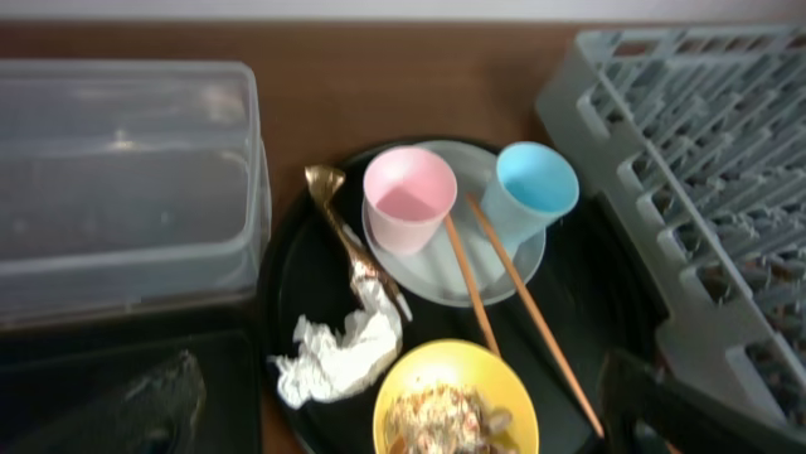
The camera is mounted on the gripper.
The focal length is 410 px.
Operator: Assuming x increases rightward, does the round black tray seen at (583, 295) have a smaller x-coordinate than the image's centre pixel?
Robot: No.
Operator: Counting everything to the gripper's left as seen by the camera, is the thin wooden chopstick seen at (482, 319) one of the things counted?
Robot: No.
